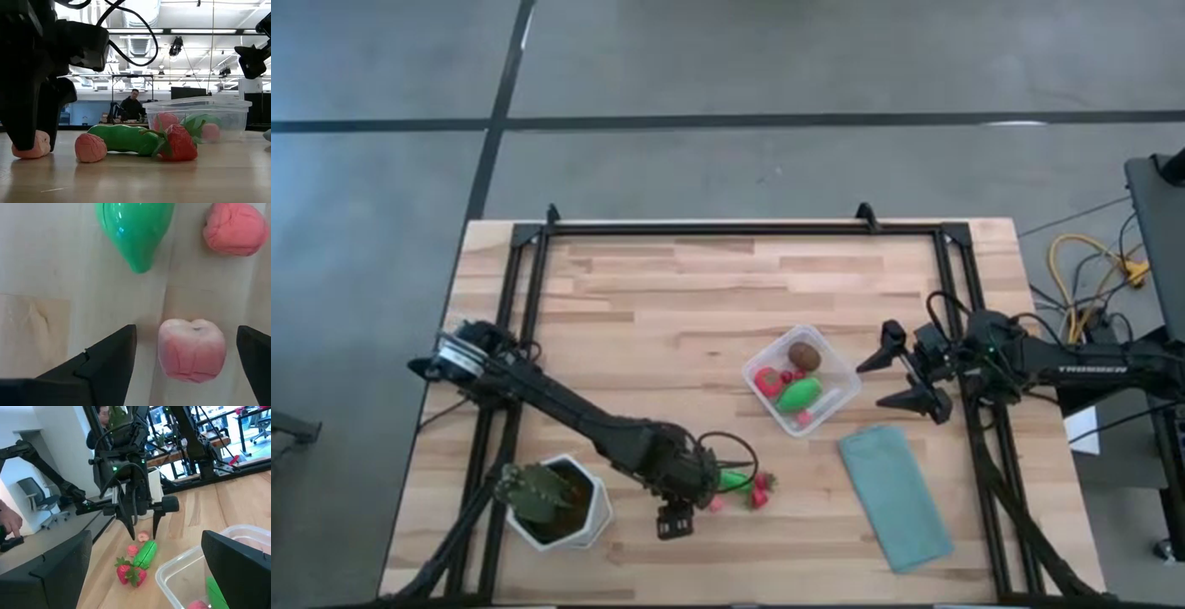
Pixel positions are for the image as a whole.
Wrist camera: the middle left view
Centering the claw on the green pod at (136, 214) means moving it 2.1cm to the left and 5.7cm up.
